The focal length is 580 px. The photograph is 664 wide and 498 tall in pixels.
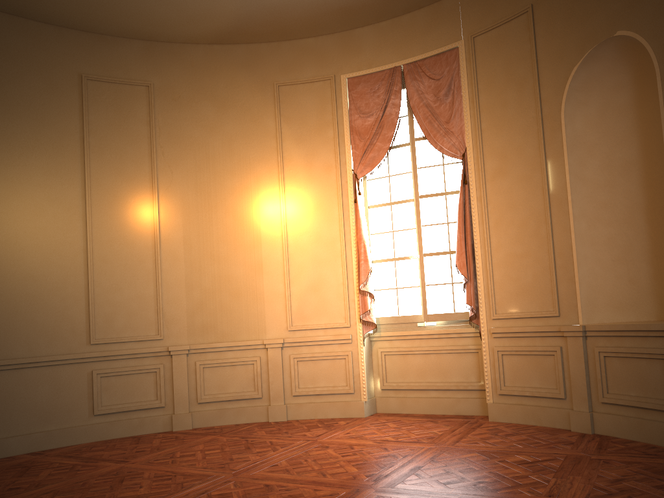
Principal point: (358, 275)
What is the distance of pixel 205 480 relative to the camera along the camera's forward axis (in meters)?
4.06

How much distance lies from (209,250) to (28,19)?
2.90m

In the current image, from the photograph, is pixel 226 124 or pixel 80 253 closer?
pixel 80 253

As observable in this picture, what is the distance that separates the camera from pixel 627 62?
186 inches

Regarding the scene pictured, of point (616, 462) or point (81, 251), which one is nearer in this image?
point (616, 462)

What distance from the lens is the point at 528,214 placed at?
17.2 ft

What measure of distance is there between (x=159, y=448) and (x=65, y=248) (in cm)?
224

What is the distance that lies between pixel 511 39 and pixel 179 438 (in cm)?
496

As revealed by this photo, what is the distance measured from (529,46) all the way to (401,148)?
1702mm

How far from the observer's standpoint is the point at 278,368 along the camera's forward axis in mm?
6273

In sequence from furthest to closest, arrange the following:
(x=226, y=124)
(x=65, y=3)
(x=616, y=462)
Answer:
(x=226, y=124) > (x=65, y=3) > (x=616, y=462)

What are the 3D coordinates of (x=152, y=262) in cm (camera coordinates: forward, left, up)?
(617, 221, 14)

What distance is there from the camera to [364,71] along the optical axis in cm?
633

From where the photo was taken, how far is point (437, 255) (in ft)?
19.8

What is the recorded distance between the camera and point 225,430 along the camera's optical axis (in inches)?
231

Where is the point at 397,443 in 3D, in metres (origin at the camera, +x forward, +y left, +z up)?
(4.80, -0.32, -1.40)

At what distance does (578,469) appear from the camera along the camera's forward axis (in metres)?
3.73

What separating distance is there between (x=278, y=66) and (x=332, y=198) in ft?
5.46

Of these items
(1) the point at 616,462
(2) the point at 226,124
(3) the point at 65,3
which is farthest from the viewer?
(2) the point at 226,124

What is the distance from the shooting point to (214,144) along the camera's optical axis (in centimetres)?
645

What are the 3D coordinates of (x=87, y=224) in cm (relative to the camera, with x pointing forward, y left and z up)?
(590, 278, 53)

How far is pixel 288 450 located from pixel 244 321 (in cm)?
192

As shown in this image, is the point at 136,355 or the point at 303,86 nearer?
the point at 136,355
